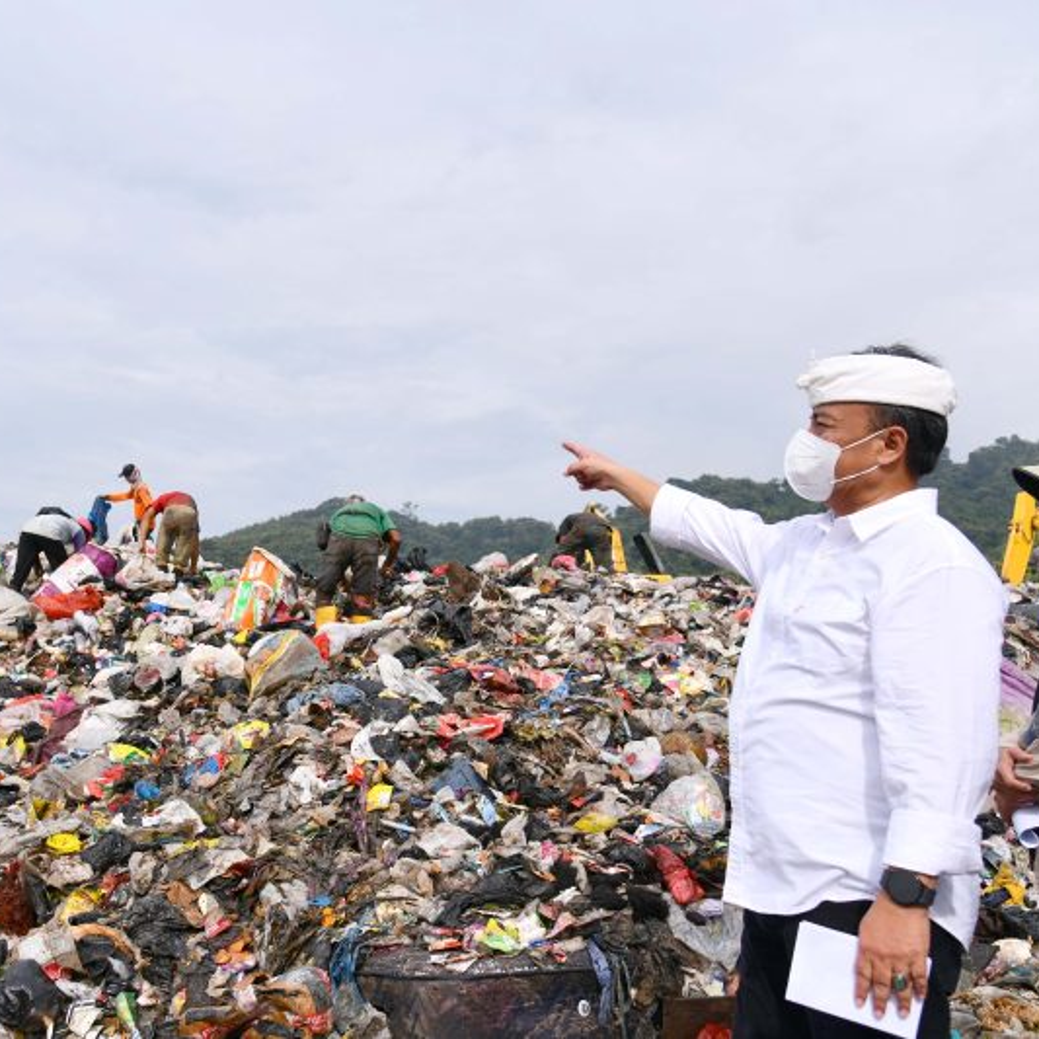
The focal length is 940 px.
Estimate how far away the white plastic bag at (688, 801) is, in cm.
408.2
